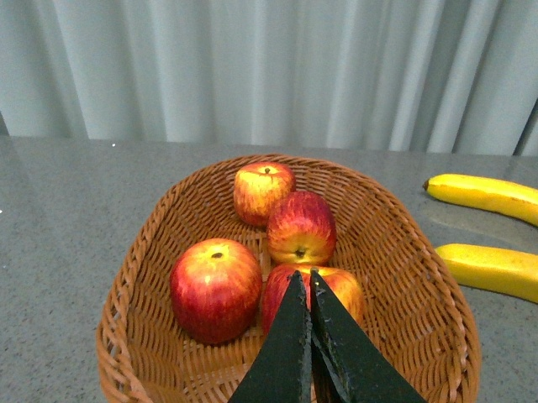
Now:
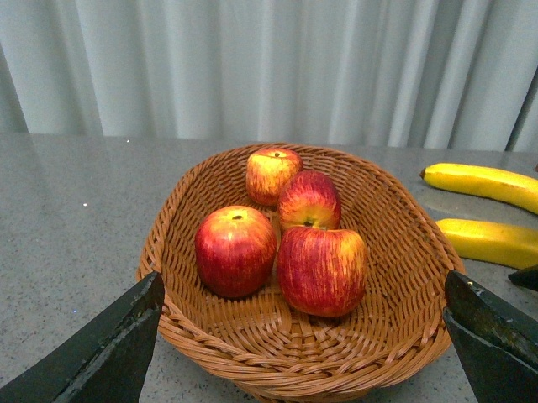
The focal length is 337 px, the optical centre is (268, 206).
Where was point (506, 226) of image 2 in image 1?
[518, 253]
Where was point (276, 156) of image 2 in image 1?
[267, 172]
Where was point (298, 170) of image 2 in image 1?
[289, 189]
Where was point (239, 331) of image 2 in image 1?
[217, 386]
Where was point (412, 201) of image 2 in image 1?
[414, 229]
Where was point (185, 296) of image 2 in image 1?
[157, 348]
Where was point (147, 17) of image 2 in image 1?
[131, 12]
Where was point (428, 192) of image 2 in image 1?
[431, 206]
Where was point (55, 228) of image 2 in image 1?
[25, 251]
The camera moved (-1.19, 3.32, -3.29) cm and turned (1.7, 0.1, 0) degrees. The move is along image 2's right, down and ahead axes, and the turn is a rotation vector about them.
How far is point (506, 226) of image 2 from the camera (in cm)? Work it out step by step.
Same point in image 1: (518, 253)
Lens distortion: small
Corrected for the turn = (518, 253) rotated by (-1.7, -0.1, 0) degrees = (518, 263)
Shift in y = 263 − 226 = 37 px
Pixels from centre = 263 − 206 = 57 px
Depth = (focal length × move down − pixels from centre × move ahead) / shift = (337 × 3.32 − 57 × (-3.29)) / 37 = (1118.84 − (-187.53)) / 37 = 1306.37 / 37 = 35.3 cm
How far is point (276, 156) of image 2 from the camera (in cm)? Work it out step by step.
Same point in image 1: (267, 172)
Lens distortion: small
Corrected for the turn = (267, 172) rotated by (-1.7, -0.1, 0) degrees = (266, 182)
Shift in y = 182 − 156 = 26 px
Pixels from centre = 182 − 206 = -24 px
Depth = (focal length × move down − pixels from centre × move ahead) / shift = (337 × 3.32 − (-24) × (-3.29)) / 26 = (1118.84 − 78.96) / 26 = 1039.88 / 26 = 40.0 cm
